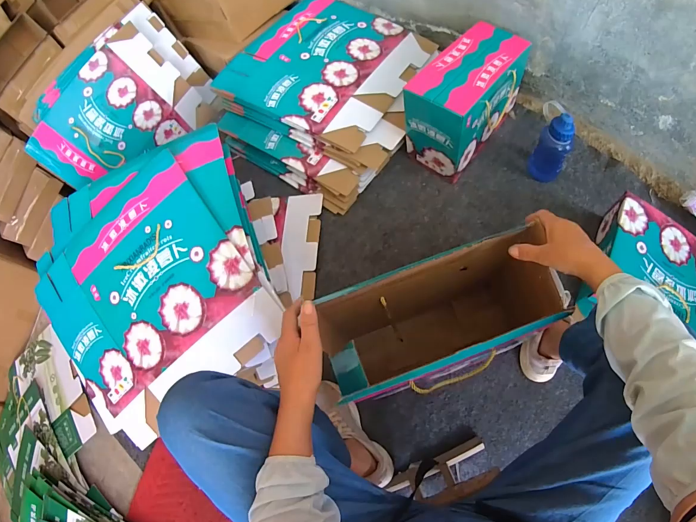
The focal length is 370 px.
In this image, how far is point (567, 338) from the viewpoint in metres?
0.526

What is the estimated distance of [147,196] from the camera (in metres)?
0.638

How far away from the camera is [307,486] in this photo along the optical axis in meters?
0.317

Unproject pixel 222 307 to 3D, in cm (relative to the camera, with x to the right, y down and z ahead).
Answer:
(-23.3, 8.0, 64.8)

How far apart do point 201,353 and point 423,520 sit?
18.98 inches

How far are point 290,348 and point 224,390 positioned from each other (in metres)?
0.094

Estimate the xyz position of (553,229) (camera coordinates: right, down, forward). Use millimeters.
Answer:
(248, -45, 399)

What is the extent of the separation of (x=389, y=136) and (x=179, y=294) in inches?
22.65

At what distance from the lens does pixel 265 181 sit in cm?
92.2

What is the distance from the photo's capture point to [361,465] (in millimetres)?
564

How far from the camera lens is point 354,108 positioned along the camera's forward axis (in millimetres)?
829

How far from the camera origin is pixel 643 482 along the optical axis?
251mm

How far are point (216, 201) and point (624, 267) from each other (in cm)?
80.7

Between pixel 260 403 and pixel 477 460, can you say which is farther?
pixel 477 460

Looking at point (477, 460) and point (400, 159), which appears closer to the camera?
point (477, 460)

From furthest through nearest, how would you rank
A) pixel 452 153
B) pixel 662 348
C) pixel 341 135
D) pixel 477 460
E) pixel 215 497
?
pixel 341 135 → pixel 452 153 → pixel 477 460 → pixel 215 497 → pixel 662 348

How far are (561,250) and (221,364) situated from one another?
1.940 ft

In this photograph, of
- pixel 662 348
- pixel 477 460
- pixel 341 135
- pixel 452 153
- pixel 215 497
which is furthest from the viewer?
pixel 341 135

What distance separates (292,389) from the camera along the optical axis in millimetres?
393

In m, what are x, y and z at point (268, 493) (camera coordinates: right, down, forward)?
(-0.089, 0.232, 0.316)

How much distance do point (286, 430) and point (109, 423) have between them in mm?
538

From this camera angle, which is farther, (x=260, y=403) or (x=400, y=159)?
(x=400, y=159)

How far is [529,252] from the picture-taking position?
1.381 feet
